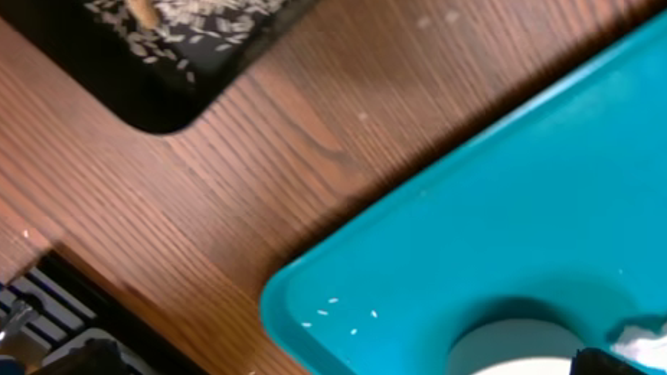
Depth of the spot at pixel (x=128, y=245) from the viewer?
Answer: 31.3cm
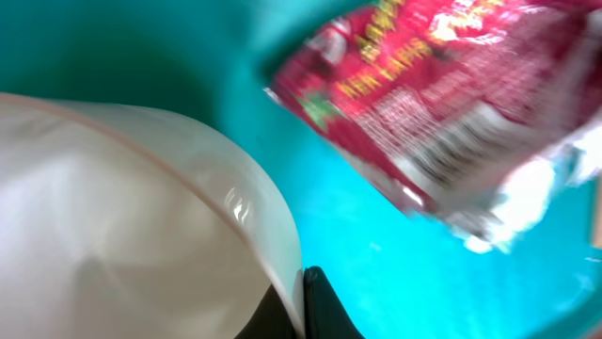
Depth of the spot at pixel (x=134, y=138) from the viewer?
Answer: 10.2cm
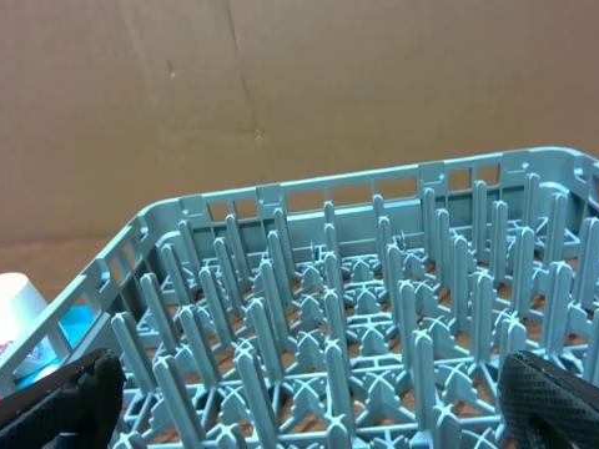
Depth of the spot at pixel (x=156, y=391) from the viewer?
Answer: 35.0cm
